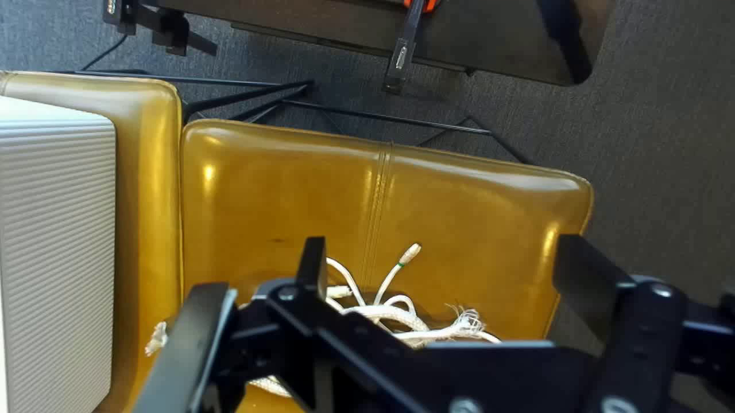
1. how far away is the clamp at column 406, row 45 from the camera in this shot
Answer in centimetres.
41.9
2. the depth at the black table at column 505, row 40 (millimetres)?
434
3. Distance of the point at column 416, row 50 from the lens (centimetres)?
43.9
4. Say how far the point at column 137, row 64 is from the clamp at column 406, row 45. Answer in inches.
42.5
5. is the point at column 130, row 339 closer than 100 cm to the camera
yes
